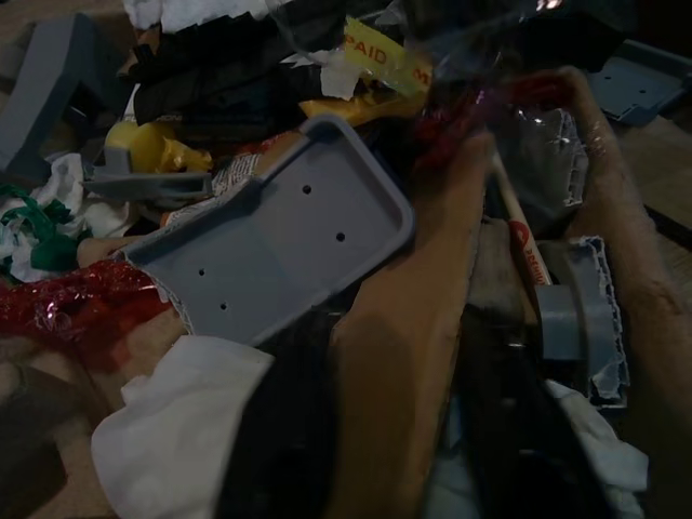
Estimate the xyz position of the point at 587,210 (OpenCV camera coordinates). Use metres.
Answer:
(0.081, -0.016, 0.150)

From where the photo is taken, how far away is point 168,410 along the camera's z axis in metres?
0.10

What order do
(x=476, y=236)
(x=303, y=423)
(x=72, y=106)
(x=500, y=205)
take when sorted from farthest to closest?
(x=72, y=106), (x=500, y=205), (x=476, y=236), (x=303, y=423)

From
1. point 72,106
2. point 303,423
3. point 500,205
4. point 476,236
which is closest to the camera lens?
point 303,423

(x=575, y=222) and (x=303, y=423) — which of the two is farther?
(x=575, y=222)

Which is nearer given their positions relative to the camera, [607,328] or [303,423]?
[303,423]

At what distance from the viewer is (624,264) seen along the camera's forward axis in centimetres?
12.4

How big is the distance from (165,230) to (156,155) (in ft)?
0.27

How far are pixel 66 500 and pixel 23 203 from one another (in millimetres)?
130

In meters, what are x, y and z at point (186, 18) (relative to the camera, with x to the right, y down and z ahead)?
(-0.075, -0.108, 0.196)

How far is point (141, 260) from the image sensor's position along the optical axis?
139 millimetres

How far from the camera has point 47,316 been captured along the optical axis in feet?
0.54

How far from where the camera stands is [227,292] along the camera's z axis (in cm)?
13.7

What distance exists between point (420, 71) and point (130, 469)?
0.14 meters

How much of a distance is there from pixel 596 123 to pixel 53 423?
21.7 cm

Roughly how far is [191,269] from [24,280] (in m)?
0.10

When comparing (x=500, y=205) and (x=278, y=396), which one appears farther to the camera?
(x=500, y=205)

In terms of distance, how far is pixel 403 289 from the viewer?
0.11 meters

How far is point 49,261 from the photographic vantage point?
0.18 metres

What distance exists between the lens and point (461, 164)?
0.14 metres

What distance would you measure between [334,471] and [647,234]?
0.11m

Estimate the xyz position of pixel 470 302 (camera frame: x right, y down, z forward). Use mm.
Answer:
(28, 10, 101)

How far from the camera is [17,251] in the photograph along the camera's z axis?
0.18m
